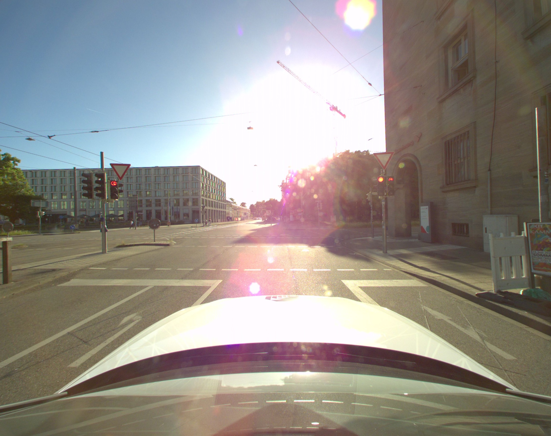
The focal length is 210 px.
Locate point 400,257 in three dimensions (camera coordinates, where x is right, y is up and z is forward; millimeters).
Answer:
(4419, -1459, 7501)

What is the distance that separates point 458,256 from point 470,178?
3.30m

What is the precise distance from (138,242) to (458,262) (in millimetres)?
17244

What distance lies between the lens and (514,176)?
6.55 m

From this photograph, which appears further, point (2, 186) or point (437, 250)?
point (2, 186)

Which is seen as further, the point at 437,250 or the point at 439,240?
the point at 439,240

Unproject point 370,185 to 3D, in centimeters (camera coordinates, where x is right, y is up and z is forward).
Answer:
(1888, 640, 4265)

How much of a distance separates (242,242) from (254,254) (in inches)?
188

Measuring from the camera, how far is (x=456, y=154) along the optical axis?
346 inches

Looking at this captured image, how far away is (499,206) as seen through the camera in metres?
7.03

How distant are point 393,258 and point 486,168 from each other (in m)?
4.64

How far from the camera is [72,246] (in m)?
13.1

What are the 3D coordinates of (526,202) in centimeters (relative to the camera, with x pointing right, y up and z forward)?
(750, 44, 627)

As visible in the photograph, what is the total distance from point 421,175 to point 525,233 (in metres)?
8.22

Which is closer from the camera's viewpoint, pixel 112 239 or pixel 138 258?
pixel 138 258

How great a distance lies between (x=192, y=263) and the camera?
719cm

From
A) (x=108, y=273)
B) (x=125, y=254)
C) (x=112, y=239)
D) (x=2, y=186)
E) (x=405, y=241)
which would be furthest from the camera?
(x=2, y=186)

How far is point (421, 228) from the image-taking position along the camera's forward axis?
1052cm

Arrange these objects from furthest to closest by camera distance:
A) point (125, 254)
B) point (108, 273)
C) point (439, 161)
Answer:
point (439, 161), point (125, 254), point (108, 273)

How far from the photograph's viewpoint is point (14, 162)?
138 ft

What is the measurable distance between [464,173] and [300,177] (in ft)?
156

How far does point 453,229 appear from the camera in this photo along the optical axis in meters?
9.03

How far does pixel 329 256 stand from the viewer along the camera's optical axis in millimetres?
8363
